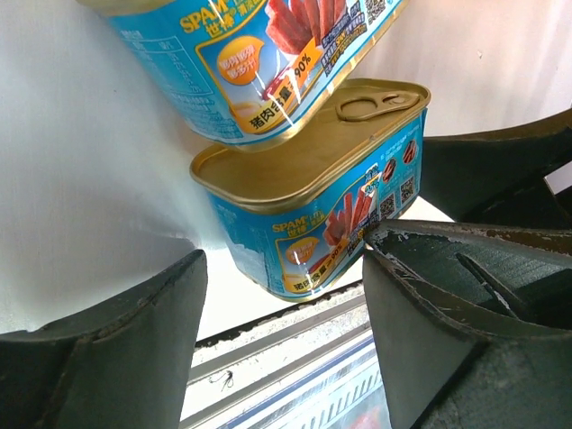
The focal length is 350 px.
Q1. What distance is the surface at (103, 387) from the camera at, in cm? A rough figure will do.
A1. Estimated at 7 centimeters.

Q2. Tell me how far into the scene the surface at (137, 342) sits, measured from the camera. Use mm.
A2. Depth: 82 millimeters.

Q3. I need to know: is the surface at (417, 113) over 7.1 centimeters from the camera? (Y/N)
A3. Y

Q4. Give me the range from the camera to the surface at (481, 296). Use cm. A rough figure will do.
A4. It's 14 centimeters away.

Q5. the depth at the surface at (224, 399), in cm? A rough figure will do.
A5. 19 centimeters, roughly.

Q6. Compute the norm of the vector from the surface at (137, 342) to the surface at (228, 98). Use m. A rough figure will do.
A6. Just about 0.06 meters.

